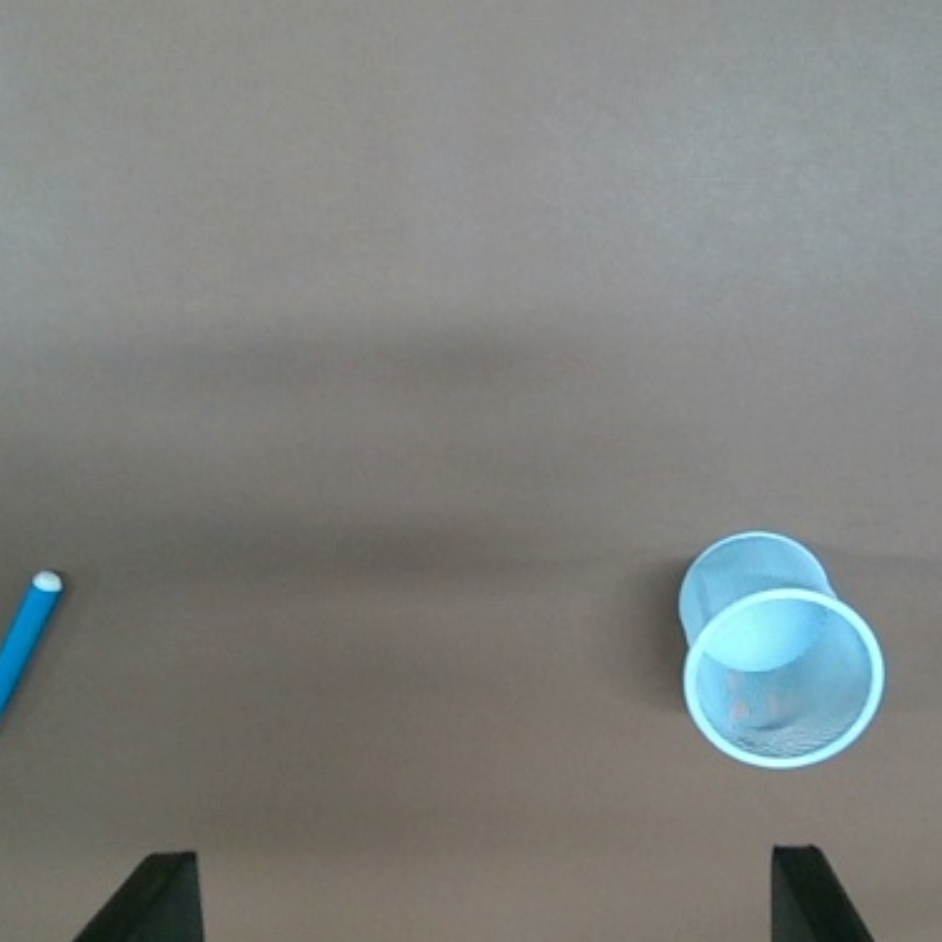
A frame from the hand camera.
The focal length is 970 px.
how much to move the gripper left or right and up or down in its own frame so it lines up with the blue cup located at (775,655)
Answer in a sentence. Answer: The in-plane displacement from the gripper axis to the blue cup located at (775,655) amounts to 13.7 cm right and 6.0 cm down.
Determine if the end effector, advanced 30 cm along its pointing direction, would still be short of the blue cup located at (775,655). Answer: Yes
